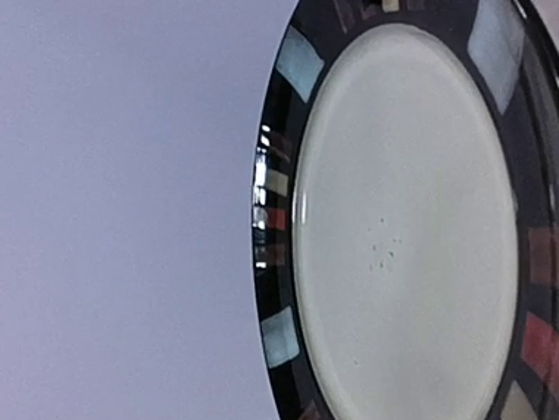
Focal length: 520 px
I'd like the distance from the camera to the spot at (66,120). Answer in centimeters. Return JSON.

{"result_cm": 62.2}

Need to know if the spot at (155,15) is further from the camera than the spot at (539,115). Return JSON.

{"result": true}

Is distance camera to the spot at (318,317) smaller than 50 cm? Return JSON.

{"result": true}

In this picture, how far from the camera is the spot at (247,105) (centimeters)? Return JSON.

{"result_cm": 65.8}

